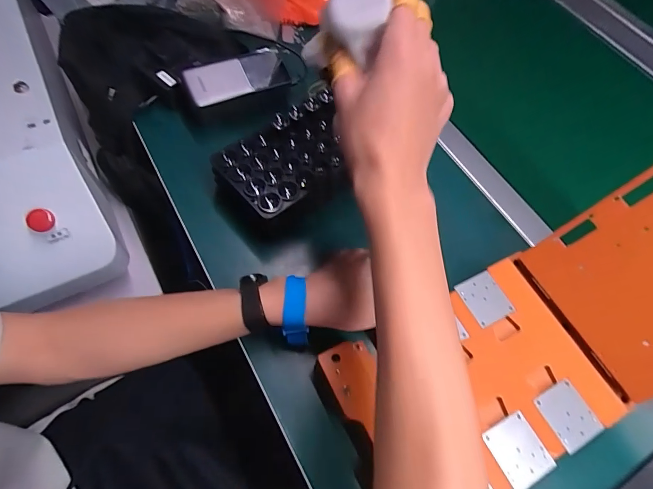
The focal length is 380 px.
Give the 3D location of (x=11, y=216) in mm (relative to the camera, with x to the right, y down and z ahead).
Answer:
(-388, -35, 472)

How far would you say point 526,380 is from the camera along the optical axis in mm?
351

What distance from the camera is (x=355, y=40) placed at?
0.268 meters

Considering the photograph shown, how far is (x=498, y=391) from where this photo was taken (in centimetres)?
34.4

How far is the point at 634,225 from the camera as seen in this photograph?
334 millimetres

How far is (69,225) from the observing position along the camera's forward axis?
49.3cm

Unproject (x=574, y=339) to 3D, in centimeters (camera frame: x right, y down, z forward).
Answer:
(23.9, 9.1, 36.9)

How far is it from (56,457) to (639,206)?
0.619 m

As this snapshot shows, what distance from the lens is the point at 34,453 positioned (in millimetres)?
386

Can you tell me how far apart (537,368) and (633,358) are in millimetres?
79

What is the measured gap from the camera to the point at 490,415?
1.100 feet

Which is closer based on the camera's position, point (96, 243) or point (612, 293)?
point (612, 293)

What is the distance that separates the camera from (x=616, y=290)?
0.348m

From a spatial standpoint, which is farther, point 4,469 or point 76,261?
point 76,261

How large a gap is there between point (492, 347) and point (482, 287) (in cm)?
6.0

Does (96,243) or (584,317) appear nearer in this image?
(584,317)

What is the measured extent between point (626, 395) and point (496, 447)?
13.6 centimetres

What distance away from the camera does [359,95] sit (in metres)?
0.260

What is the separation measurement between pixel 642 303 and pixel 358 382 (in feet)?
0.849

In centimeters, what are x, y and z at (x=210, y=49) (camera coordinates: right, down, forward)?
(-15.5, -26.1, 51.3)

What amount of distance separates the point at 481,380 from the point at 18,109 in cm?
63.1
